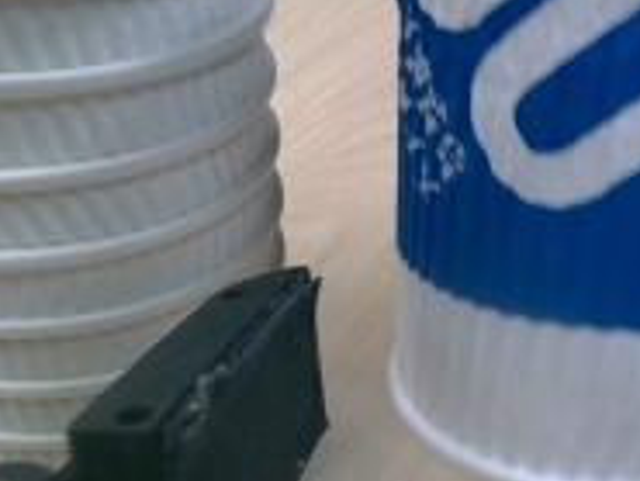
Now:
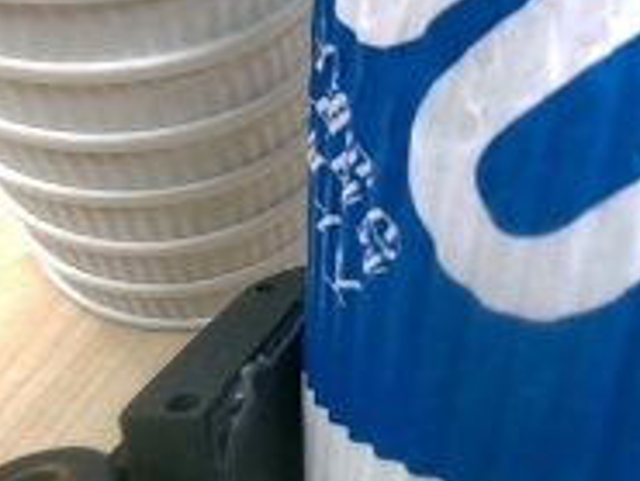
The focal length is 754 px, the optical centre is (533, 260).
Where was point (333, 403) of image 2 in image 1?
on the gripper
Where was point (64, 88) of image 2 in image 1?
[0, 341]
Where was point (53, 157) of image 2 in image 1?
out of view
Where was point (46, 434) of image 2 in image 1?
out of view
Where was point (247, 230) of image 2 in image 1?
hidden
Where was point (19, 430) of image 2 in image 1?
out of view
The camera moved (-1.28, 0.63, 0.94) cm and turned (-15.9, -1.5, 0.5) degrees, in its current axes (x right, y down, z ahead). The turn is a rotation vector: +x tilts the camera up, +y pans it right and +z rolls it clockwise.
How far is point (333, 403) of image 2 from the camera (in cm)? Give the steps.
In image 1: it moves with the camera, so can't triangulate
Depth ≈ 5.9 cm
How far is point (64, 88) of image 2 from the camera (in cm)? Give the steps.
In image 1: (0, 341)
Lens distortion: too large to triangulate
Depth ≈ 11.9 cm
